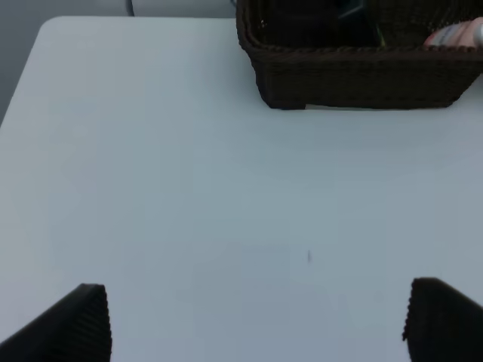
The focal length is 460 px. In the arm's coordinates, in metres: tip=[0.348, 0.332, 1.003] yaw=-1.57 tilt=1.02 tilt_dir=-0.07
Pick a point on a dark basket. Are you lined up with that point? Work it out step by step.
Dark basket: pixel (362, 75)
Spot straight below the gripper: below the image
Gap right in the image ≈ 0.147 m
Gap up in the image ≈ 0.334 m
Image right, in the arm's axes = (cos(yaw), sin(yaw)) = (cos(-1.57), sin(-1.57)) = (0.001, -1.000)
Image up, in the arm's axes = (-sin(yaw), cos(yaw)) = (1.000, 0.001)
Move = gap right × image right + gap up × image up = 0.147 × (0.001, -1.000) + 0.334 × (1.000, 0.001) = (0.334, -0.147) m
New position = tip + move = (0.348, 0.332) + (0.334, -0.147) = (0.682, 0.185) m
Distance to move = √(0.334² + (-0.147)²) = 0.365 m
Lined up (within 0.02 m)? 0.365 ≥ 0.02, so no
